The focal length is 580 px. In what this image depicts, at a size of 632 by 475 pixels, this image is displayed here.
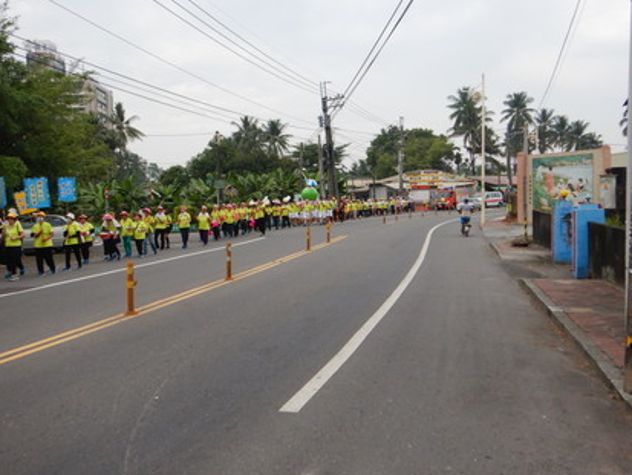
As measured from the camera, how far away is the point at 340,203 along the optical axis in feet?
151

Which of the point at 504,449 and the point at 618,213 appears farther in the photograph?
the point at 618,213

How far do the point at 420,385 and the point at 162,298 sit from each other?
21.1 feet

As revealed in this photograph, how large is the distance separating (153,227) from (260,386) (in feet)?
57.0

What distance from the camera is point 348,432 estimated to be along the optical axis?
180 inches

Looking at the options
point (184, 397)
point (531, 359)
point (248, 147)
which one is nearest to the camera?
point (184, 397)

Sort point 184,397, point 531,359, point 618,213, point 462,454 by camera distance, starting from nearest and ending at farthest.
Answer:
1. point 462,454
2. point 184,397
3. point 531,359
4. point 618,213

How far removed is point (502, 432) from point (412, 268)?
1048 cm

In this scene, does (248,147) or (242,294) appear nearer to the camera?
(242,294)

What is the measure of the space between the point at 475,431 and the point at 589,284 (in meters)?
8.17

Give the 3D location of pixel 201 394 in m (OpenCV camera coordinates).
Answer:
(-1.06, 1.45, 5.50)

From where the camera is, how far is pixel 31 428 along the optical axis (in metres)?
4.84

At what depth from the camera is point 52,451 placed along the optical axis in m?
4.39

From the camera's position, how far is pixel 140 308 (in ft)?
32.3

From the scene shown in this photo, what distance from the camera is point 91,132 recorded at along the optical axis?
35519 mm

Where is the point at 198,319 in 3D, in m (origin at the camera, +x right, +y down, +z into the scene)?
(-1.76, 1.22, 8.84)

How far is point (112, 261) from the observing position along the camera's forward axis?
19301 millimetres

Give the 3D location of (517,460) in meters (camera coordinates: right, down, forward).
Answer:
(1.40, 1.54, 4.07)

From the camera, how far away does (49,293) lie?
486 inches

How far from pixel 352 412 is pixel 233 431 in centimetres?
102

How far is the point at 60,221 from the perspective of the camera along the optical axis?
23041 millimetres

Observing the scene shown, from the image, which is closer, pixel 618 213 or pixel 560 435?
pixel 560 435

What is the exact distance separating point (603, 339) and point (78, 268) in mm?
14633
